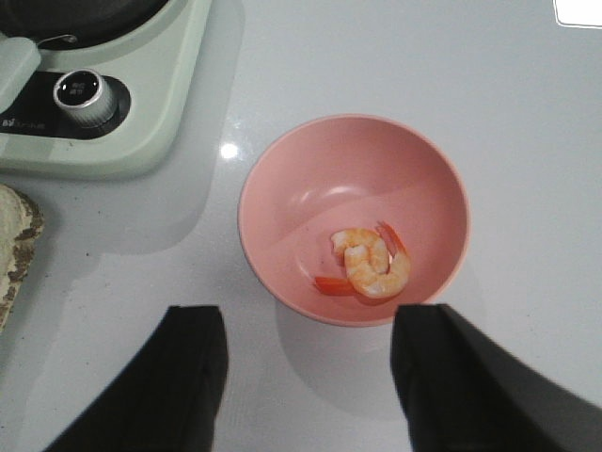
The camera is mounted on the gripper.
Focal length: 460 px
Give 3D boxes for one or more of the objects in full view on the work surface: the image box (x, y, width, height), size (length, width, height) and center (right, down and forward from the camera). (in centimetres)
- pink bowl: [239, 115, 230, 212]; [13.2, 12.8, 5.8]; [3.1, 0.1, 30.0] cm

